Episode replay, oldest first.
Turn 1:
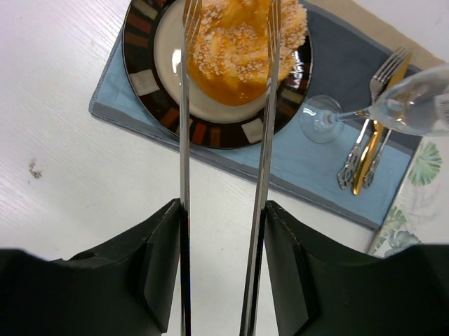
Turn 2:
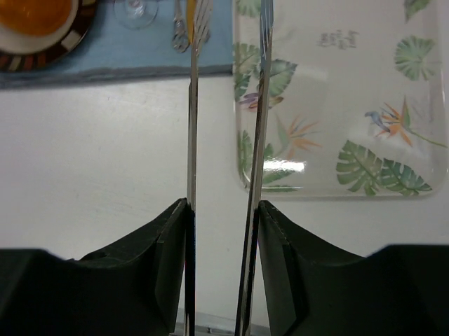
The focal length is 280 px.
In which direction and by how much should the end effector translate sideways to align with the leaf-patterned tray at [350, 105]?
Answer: right: 0.188 m
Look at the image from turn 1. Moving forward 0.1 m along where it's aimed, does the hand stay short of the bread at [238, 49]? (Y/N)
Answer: Y
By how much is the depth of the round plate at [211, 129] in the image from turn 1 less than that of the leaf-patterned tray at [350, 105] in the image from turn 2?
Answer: 0.082 m
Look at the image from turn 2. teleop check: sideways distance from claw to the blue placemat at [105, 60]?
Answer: left: 0.169 m
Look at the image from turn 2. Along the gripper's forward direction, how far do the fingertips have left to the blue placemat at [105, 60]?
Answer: 0.291 m
